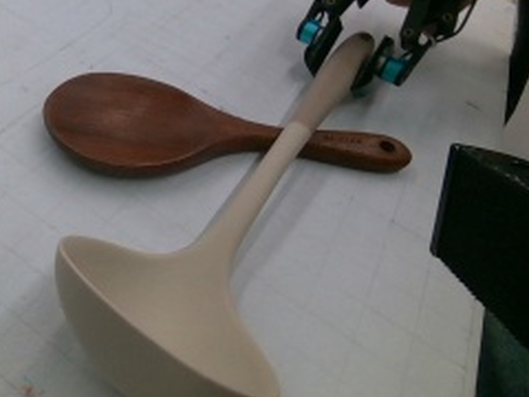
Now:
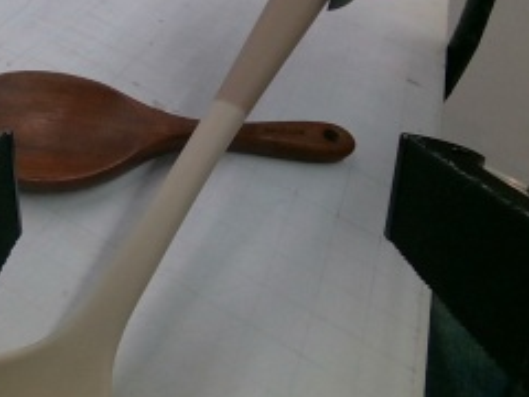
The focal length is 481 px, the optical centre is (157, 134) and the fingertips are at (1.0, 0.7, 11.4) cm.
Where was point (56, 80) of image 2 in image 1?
[134, 82]
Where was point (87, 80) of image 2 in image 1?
[162, 84]
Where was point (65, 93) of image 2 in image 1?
[141, 94]
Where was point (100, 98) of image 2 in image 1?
[173, 100]
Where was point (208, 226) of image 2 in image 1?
[269, 219]
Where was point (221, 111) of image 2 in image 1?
[294, 130]
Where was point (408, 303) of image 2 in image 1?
[461, 307]
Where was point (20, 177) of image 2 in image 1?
[104, 162]
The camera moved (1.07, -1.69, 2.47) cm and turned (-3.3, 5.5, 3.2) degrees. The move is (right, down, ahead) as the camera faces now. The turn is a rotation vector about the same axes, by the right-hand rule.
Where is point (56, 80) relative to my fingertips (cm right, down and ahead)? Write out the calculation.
In image 1: (134, 82)
Lens distortion: small
Without the rotation = (134, 82) rotated by (3.3, -5.5, -3.2) degrees = (83, 56)
Disparity in x = 83 − 56 = 27 px
Pixels from centre = 83 − 157 = -74 px
Depth = (focal length × move right − pixels from centre × move ahead) / disparity = (481 × 1.07 − (-74) × 2.47) / 27 = (514.67 − (-182.78)) / 27 = 697.45 / 27 = 25.8 cm
Right of the camera = (x − centre x) × depth / focal length = (56 − 157) × 25.8 / 481 = -5.4 cm
Down from the camera = (y − centre y) × depth / focal length = (80 − 134) × 25.8 / 481 = -2.9 cm
From the fingertips = (right, down, depth) − fingertips = (-5.4, -2.9, 25.8) − (1.0, 0.7, 11.4) = (-6.4, -3.6, 14.4) cm
If I closed now, would that point be between the fingertips? no
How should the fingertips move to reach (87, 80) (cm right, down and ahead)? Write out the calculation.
In image 1: (162, 84)
Lens distortion: small
Without the rotation = (162, 84) rotated by (3.3, -5.5, -3.2) degrees = (112, 57)
Disparity in x = 112 − 87 = 25 px
Pixels from centre = 112 − 157 = -45 px
Depth = (focal length × move right − pixels from centre × move ahead) / disparity = (481 × 1.07 − (-45) × 2.47) / 25 = (514.67 − (-111.15)) / 25 = 625.82 / 25 = 25.0 cm
Right of the camera = (x − centre x) × depth / focal length = (87 − 157) × 25.0 / 481 = -3.6 cm
Down from the camera = (y − centre y) × depth / focal length = (80 − 134) × 25.0 / 481 = -2.8 cm
From the fingertips = (right, down, depth) − fingertips = (-3.6, -2.8, 25.0) − (1.0, 0.7, 11.4) = (-4.6, -3.5, 13.6) cm
If I closed now, would that point be between the fingertips? no
